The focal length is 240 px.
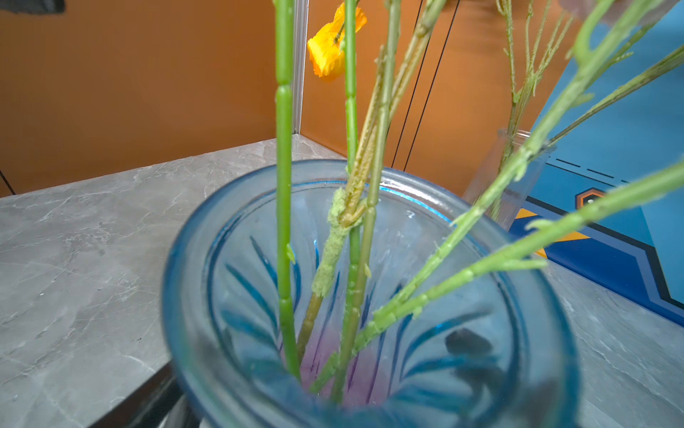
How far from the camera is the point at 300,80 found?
2.443 ft

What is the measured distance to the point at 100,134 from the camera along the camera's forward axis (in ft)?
1.577

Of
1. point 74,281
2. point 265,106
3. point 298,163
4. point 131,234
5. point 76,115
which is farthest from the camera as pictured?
point 265,106

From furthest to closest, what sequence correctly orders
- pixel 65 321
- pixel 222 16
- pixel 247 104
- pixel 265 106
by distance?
pixel 265 106 → pixel 247 104 → pixel 222 16 → pixel 65 321

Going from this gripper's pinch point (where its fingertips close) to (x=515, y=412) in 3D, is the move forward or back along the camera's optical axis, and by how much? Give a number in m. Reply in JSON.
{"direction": "back", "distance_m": 0.035}

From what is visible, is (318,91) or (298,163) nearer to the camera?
(298,163)

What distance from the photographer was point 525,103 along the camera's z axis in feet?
0.982

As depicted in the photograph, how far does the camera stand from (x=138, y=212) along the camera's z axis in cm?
38.4

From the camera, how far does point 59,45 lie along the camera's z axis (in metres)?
0.394

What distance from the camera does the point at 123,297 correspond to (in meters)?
0.272

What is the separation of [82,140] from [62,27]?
0.176m

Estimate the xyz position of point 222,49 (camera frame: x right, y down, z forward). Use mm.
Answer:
(-268, -355, 578)

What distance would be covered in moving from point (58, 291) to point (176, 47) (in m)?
0.475

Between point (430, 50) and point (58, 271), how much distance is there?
688 millimetres

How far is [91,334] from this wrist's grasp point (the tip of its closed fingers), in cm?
28.8

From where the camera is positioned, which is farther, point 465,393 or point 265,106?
point 265,106

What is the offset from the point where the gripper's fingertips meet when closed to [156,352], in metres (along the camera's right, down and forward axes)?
(-0.172, 0.083, 0.141)

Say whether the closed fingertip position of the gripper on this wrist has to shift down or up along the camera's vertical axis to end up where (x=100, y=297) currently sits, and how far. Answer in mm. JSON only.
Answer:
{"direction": "down", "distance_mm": 45}

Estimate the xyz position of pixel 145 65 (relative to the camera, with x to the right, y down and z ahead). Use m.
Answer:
(-0.381, -0.269, 0.487)

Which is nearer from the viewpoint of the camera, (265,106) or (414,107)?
(414,107)

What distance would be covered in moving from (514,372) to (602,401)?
347mm

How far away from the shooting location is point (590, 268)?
44.8 cm

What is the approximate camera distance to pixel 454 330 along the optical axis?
89 mm

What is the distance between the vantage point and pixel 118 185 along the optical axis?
0.433m

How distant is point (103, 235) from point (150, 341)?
19.2 centimetres

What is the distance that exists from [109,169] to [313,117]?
0.525m

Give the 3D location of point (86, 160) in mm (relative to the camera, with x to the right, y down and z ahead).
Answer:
(-496, -86, 481)
